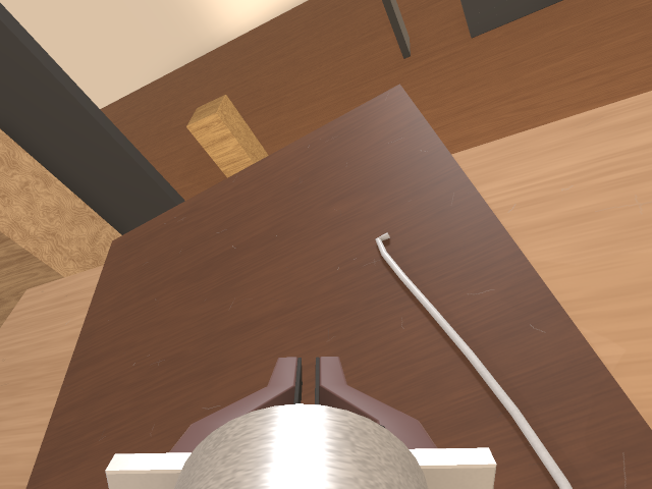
| extra camera distance the surface at (381,184) compared to the surface at (358,268) (centimeters) | 4.1 |
| closest between the surface at (595,151) and the surface at (634,235) | surface at (634,235) |
| the surface at (651,487) depth from viewpoint (centimeters) | 13.6 |
| camera-to-surface at (28,182) distance (centimeters) | 130.8 |
| spatial distance the surface at (459,38) to the surface at (381,184) (centimeters) | 239.7 |
